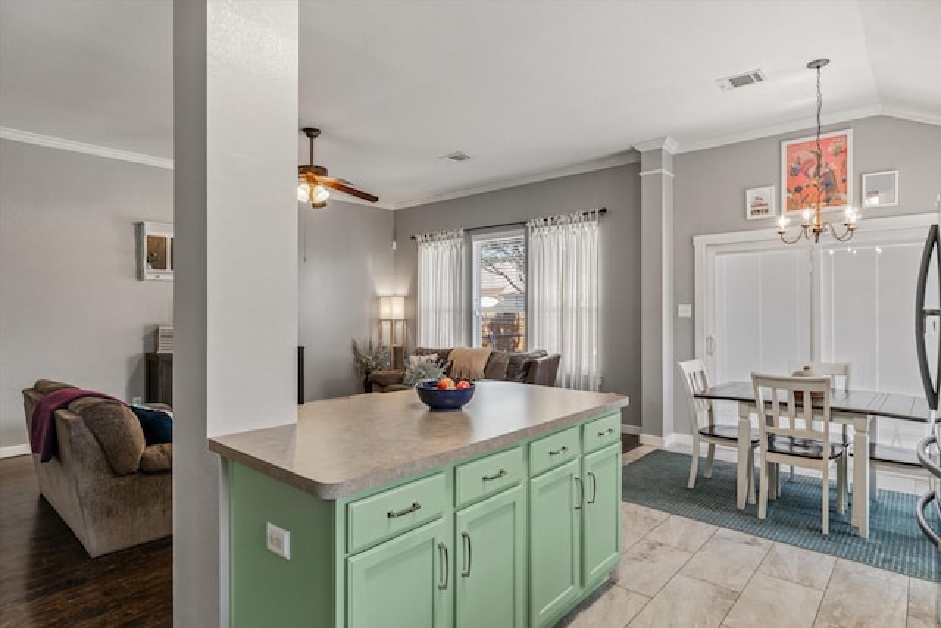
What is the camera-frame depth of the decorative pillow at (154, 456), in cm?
295.3
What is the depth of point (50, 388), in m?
3.545
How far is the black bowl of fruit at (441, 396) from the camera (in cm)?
225.2
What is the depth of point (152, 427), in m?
3.131
